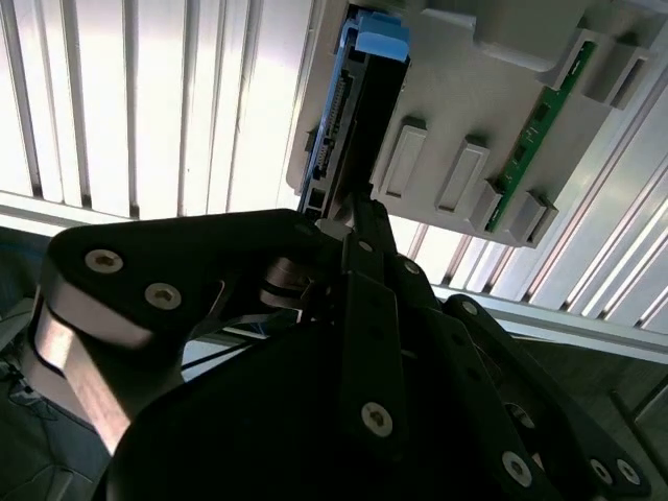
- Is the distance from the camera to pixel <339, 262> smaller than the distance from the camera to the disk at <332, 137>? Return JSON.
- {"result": true}
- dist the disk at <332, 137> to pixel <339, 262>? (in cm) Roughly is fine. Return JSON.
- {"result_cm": 6}
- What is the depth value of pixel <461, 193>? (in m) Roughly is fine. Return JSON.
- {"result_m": 0.31}
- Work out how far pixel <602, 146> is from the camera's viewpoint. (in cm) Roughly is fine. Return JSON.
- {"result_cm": 30}
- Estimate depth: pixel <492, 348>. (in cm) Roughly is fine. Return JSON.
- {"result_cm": 11}
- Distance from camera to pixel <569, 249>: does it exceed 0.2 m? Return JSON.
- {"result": true}
